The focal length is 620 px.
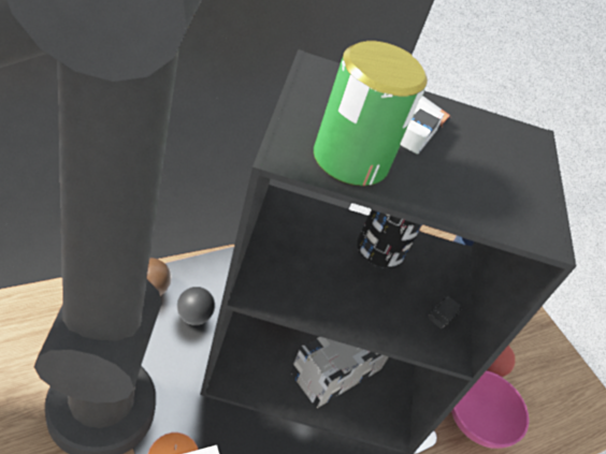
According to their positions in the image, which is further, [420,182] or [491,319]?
[491,319]

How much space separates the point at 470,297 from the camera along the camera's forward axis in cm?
80.5

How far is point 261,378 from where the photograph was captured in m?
0.896

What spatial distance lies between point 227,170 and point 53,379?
0.792 meters

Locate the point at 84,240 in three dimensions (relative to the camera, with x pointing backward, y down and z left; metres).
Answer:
(-0.519, 0.012, 0.181)

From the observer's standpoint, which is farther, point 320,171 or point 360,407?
point 360,407

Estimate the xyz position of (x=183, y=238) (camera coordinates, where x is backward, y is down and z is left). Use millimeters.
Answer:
(-1505, 28, 288)

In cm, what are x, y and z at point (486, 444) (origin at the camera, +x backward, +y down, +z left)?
(-87.7, 30.8, -25.9)

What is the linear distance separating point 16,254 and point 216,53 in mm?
603

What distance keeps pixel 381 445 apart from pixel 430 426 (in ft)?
0.302

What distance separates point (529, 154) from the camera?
2.224ft

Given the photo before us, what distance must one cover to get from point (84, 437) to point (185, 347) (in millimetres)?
196

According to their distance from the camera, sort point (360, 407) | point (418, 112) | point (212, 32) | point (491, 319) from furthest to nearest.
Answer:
point (212, 32) > point (360, 407) > point (491, 319) > point (418, 112)

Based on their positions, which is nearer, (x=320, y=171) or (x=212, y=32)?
(x=320, y=171)

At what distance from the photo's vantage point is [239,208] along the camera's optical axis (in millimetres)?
1509

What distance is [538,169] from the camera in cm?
66.3

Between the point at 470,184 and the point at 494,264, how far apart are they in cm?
18.2

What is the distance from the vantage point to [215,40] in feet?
3.683

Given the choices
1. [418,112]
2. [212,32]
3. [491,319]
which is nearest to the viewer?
[418,112]

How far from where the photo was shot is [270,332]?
37.51 inches

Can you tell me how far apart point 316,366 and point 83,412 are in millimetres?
299

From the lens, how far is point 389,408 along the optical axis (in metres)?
0.911

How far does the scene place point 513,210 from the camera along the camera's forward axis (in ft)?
1.983
